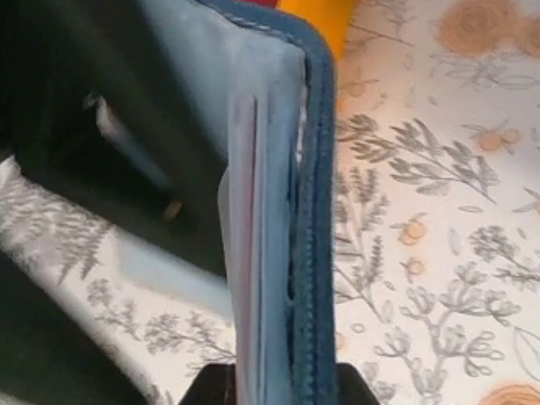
1. Please report the distance between the lens and point (527,229). I need it in centimeters.
33.7 cm
2. How far off is point (356,322) from whoever took this picture? I need it in centimeters.
35.8 cm
3. How long would a straight line from point (139,59) to point (155,335) be? I need it in centimeters.
29.9 cm
4. Tell me the distance between the camera and point (155,335). I need it in centimeters.
41.2 cm
5. Determine the distance from point (356,322) to point (527,229). I need it in centimeters.
9.5 cm
6. More than 9.2 cm between the camera and point (139,59)?
Yes
